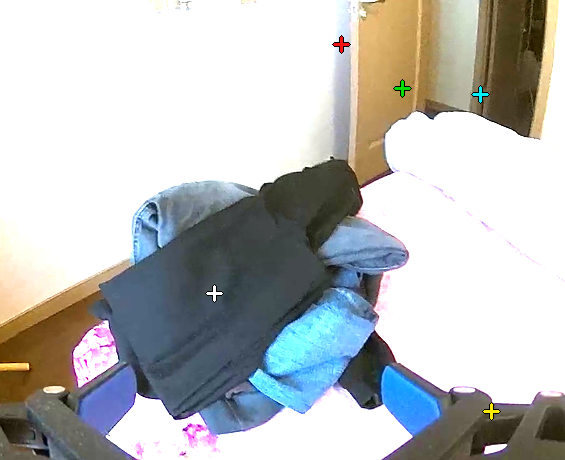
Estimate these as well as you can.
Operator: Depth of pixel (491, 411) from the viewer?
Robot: 0.085 metres.
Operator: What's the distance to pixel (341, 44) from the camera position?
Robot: 1.774 metres.
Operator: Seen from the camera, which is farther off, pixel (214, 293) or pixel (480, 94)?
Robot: Pixel (480, 94).
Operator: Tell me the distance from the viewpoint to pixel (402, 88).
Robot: 2.004 metres.
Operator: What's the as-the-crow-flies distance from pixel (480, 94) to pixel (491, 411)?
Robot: 3.347 metres.
